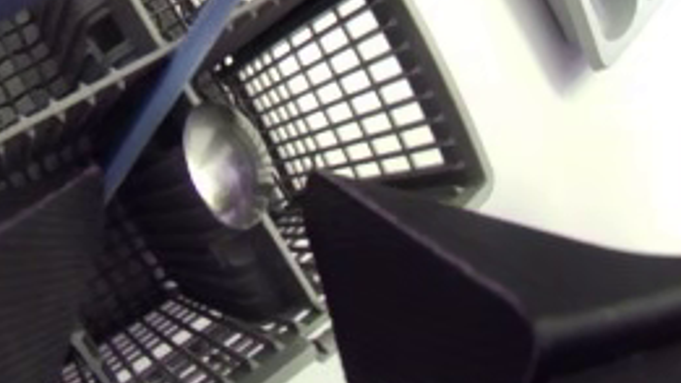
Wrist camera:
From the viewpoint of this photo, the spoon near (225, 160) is 12.9 cm away.
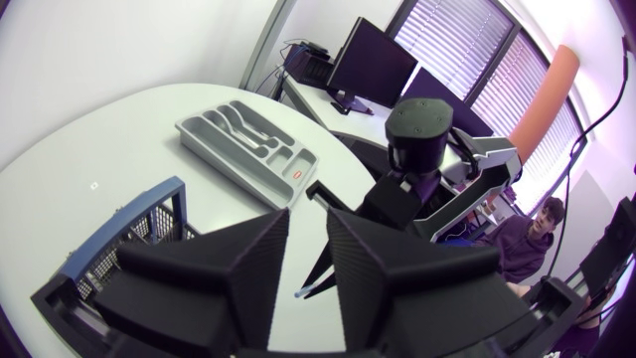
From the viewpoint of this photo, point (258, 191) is 48.3 cm away.
